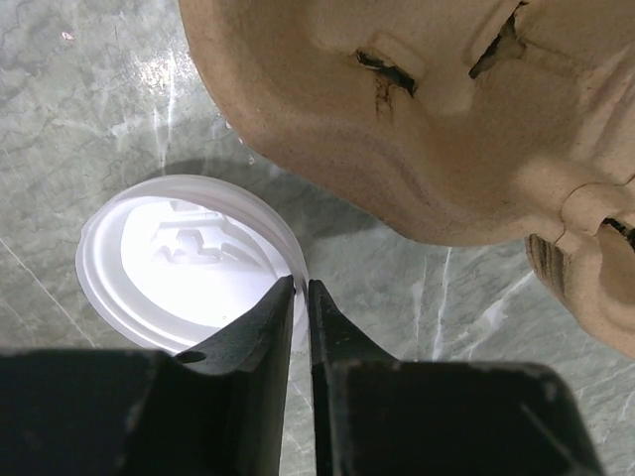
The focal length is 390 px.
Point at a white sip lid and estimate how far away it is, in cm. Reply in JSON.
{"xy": [182, 253], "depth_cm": 16.3}
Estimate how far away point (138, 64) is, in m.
0.14
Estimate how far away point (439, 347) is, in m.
0.21
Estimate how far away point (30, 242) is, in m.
0.17
